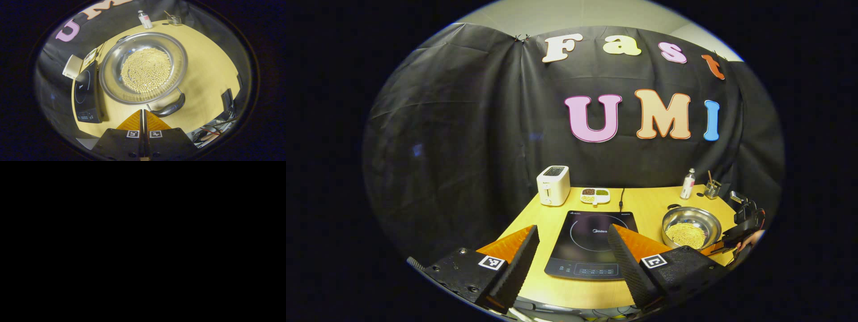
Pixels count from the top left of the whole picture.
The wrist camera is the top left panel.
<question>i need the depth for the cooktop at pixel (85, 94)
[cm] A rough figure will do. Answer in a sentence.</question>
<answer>From where the picture was taken, the cooktop at pixel (85, 94) is about 25 centimetres away.</answer>
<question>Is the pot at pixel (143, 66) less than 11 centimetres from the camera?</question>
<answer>no</answer>
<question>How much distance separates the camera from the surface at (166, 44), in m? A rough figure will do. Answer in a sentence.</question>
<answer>The z-distance from the camera to the surface at (166, 44) is 0.21 metres.</answer>
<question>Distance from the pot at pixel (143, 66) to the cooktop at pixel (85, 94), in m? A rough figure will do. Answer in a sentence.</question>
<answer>From the cooktop at pixel (85, 94) to the pot at pixel (143, 66) it is 0.29 metres.</answer>
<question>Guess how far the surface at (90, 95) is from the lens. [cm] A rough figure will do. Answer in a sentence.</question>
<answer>The surface at (90, 95) lies at roughly 23 centimetres from the camera.</answer>
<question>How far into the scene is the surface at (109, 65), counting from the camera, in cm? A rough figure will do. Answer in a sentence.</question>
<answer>From the viewpoint of this photo, the surface at (109, 65) is 25 centimetres away.</answer>
